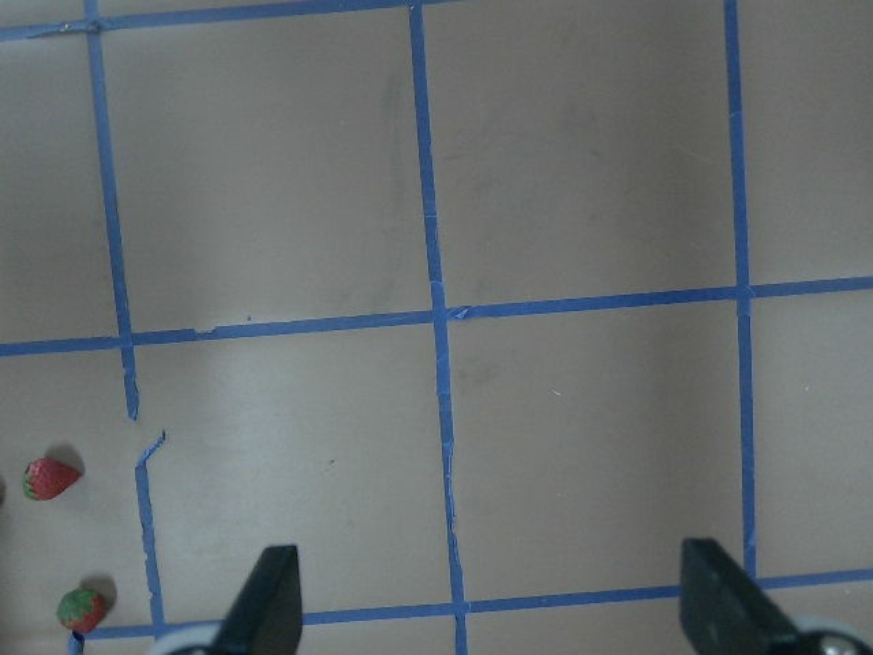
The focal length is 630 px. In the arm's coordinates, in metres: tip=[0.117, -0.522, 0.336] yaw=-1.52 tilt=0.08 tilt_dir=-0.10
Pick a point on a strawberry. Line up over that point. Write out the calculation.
Strawberry: at (47, 476)
Spot straight below the gripper: (453, 393)
Offset right in the image ≈ -0.308 m
Offset up in the image ≈ -0.054 m
Image right, in the arm's axes = (cos(yaw), sin(yaw)) = (cos(-1.52), sin(-1.52)) = (0.051, -0.999)
Image up, in the arm's axes = (-sin(yaw), cos(yaw)) = (0.999, 0.051)
Move = offset right × image right + offset up × image up = -0.308 × (0.051, -0.999) + (-0.054) × (0.999, 0.051) = (-0.070, 0.305) m
New position = tip + move = (0.117, -0.522) + (-0.070, 0.305) = (0.047, -0.217) m
Distance to move = √((-0.070)² + 0.305²) = 0.313 m
Lined up already (within 0.02 m)? 0.313 ≥ 0.02, so no
